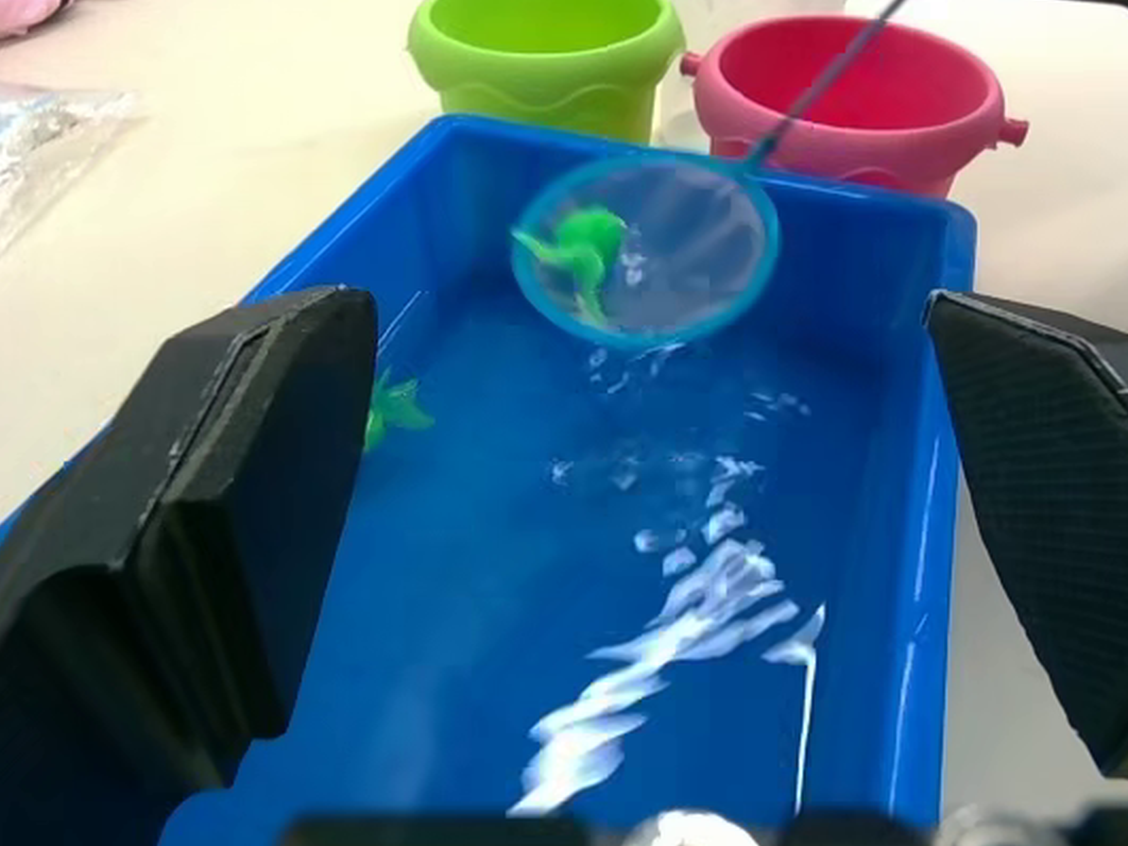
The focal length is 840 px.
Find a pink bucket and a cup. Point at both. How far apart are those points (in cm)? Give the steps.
Pink bucket: pixel (916, 105), depth ≈ 34.3 cm
Cup: pixel (487, 66), depth ≈ 31.8 cm
Gap across the image ≈ 17.3 cm
Depth gap = 34.3 - 31.8 = 2.5 cm
Straight-line distance = √(gap across the image² + depth gap²) = √(17.3² + 2.5²) = 17.5 cm
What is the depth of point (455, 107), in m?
0.337
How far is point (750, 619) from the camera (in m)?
0.220
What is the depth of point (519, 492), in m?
0.253
